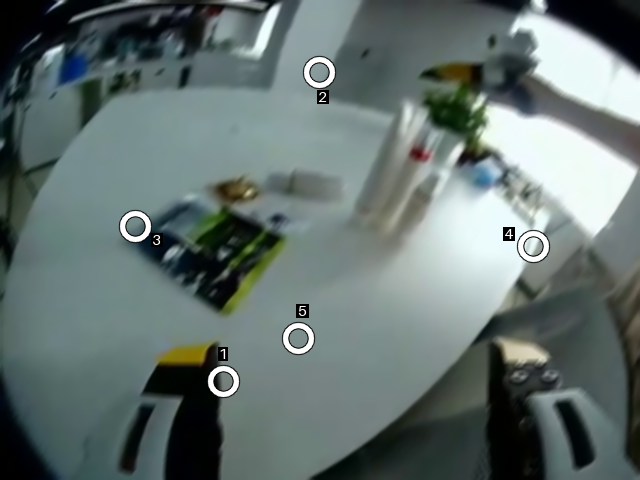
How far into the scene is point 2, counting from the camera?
Approx. 2.436 meters

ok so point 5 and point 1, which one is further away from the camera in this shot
Point 5

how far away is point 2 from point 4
Approx. 2.838 meters

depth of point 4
Approx. 0.567 meters

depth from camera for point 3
Approx. 0.228 meters

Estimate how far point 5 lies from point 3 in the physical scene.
Approx. 0.225 meters

